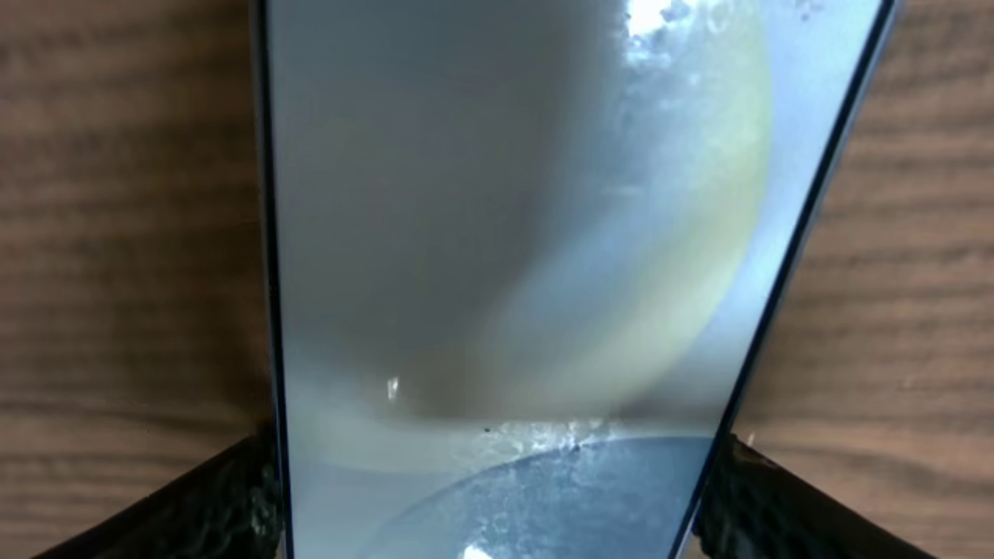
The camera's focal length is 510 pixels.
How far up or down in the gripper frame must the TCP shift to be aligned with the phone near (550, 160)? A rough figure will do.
6 centimetres up.
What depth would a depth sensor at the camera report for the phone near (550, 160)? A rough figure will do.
7 centimetres.
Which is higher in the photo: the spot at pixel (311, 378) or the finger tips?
The spot at pixel (311, 378).
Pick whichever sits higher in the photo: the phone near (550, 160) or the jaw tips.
The phone near (550, 160).
